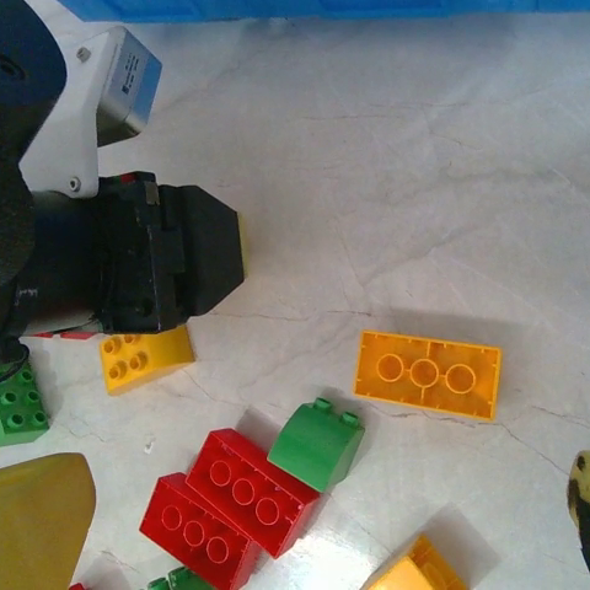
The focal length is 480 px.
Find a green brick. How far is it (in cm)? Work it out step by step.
Pixel: (316, 448)
Edges: (286, 423), (351, 462)
Span in pixels = √((351 − 286)² + (462 − 423)²) = 76 px
Physical span ≈ 3.7 cm
Distance = focal length × physical span / span in pixels = 480 × 3.7 / 76 = 23.4 cm
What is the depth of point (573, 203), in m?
0.225
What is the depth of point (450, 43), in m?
0.259
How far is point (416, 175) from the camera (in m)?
0.256
